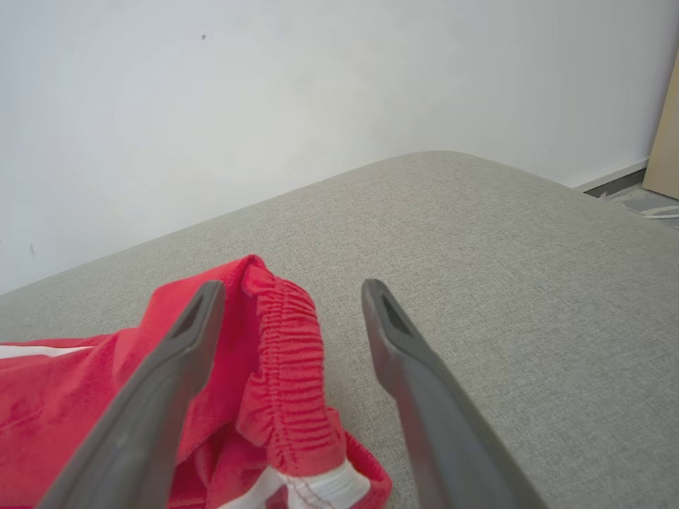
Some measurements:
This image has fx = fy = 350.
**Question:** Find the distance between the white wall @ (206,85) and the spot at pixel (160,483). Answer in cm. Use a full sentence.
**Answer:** The white wall @ (206,85) and the spot at pixel (160,483) are 51.8 cm apart.

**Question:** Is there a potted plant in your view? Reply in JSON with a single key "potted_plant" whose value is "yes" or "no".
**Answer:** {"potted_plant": "no"}

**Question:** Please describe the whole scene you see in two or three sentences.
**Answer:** A red piece of fabric with white parts and a gathered, elastic-looking band lies bunched up on a grey surface. Two dark gripper fingers reach in from the bottom of the view, on either side of the gathered band. A plain pale wall rises behind the surface, and part of a tan panel shows at the right edge.

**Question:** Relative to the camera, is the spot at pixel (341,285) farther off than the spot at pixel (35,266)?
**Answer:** nope

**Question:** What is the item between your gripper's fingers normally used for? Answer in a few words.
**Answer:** Wearing as clothing

